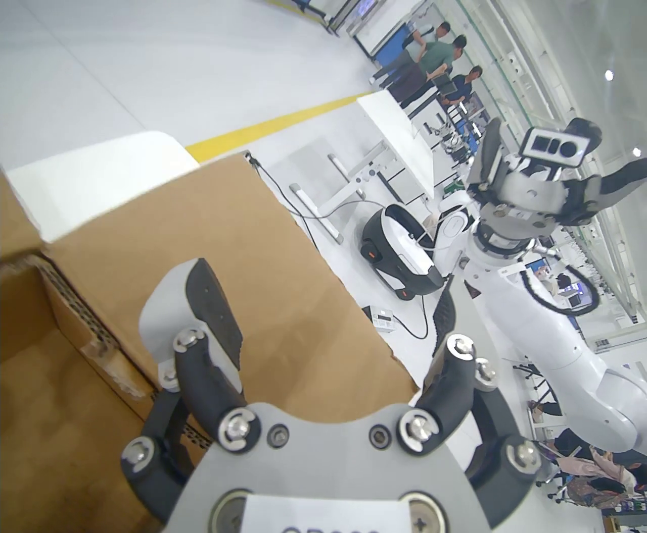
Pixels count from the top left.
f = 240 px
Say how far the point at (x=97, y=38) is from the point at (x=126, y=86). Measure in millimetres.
Looks like 298 millimetres.
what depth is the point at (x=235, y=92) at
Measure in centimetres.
Estimated at 158.5 centimetres.
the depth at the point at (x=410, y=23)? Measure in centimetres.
About 472.1 centimetres.
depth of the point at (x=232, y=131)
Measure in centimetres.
The point at (x=232, y=131) sits about 142.5 centimetres away.
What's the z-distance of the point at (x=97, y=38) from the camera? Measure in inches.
The camera is 38.9 inches from the point at (x=97, y=38).
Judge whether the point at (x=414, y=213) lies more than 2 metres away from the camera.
yes
